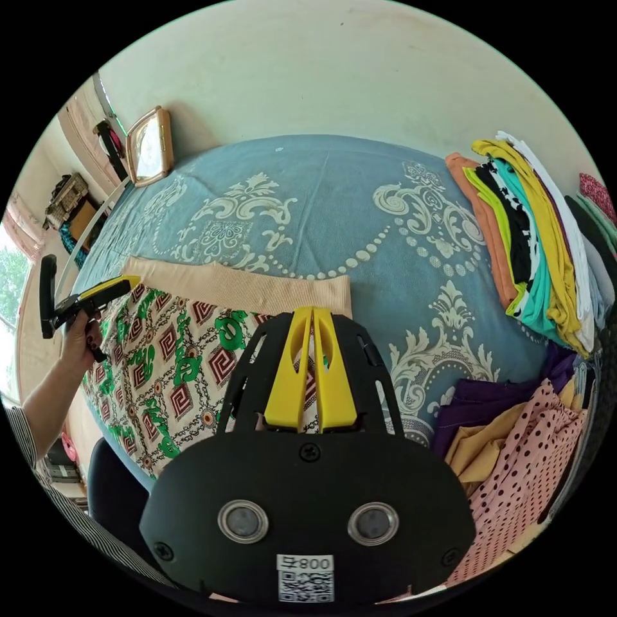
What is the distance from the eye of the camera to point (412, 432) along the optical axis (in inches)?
6.64

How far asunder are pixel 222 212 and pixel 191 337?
286 mm

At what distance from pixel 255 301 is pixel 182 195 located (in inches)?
20.35

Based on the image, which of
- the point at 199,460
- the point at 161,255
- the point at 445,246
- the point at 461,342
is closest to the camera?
the point at 199,460

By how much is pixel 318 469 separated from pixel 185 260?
400mm

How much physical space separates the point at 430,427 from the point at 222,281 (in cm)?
35.4

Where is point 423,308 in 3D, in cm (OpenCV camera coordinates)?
(15.5, -0.8, 21.9)

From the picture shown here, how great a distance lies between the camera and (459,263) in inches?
9.31

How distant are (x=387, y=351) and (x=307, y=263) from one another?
168 millimetres

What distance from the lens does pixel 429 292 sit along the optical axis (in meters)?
0.227

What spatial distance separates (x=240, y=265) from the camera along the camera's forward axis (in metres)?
0.281

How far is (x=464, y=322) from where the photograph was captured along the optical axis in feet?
0.673

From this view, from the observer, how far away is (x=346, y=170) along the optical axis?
1.122 feet

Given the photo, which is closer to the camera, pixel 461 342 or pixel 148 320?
pixel 461 342

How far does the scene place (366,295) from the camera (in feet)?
0.773

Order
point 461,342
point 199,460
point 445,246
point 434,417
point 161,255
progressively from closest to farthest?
point 199,460 → point 434,417 → point 461,342 → point 445,246 → point 161,255

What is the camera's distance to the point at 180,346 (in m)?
0.233

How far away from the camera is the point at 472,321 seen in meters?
0.203

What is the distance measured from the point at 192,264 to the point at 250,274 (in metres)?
0.151

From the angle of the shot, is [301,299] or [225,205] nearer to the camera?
[301,299]

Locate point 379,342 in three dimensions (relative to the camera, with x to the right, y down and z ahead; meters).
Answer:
(0.085, 0.034, 0.211)

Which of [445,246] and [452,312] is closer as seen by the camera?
[452,312]

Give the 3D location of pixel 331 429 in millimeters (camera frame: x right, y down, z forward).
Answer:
(8, 43, 59)
